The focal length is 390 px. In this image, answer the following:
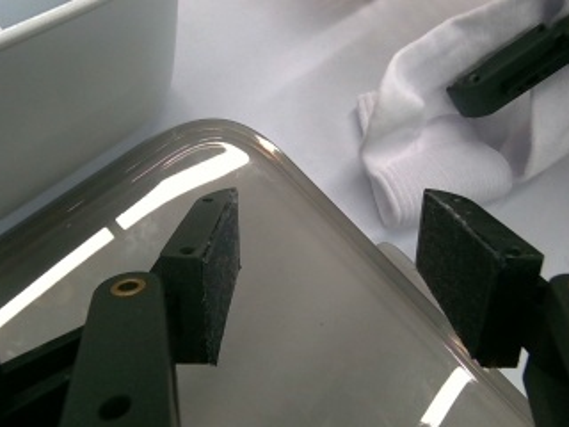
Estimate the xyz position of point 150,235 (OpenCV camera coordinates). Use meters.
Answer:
(-0.052, 0.009, 0.150)

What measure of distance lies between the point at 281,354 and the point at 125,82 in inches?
4.38

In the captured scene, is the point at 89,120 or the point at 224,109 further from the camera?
the point at 224,109

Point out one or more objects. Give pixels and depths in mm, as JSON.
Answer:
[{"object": "sock", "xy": [450, 145], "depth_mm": 180}]

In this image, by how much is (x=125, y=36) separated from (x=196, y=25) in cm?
9.6

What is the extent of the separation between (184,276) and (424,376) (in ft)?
0.417

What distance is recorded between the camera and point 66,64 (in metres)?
0.099

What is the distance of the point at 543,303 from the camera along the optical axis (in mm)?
64

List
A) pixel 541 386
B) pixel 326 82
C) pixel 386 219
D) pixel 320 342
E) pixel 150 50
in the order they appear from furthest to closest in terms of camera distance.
1. pixel 326 82
2. pixel 386 219
3. pixel 320 342
4. pixel 150 50
5. pixel 541 386

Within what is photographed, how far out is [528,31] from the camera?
0.148 meters

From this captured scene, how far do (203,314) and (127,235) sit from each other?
0.086 m

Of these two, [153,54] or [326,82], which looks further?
[326,82]

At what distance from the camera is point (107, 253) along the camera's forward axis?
14.4cm

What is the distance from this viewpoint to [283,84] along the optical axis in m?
0.193

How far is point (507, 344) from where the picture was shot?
0.230 ft

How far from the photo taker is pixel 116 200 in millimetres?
151

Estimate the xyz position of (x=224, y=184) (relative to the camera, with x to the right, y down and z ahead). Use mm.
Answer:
(-25, -12, 165)

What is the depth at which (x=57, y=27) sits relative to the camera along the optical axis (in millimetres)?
87
